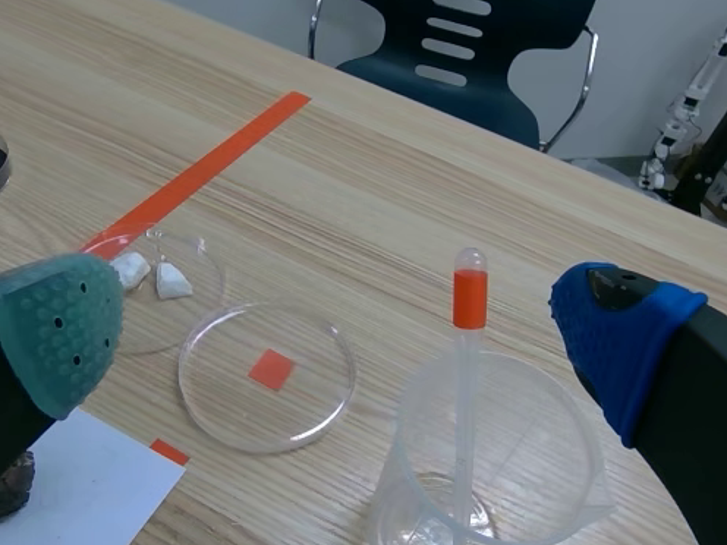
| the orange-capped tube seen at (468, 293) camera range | 20.8 centimetres |
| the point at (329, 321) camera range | 34.5 centimetres |
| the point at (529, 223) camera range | 44.5 centimetres |
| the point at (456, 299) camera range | 21.1 centimetres |
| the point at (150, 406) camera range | 29.1 centimetres |
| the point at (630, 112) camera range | 169.2 centimetres |
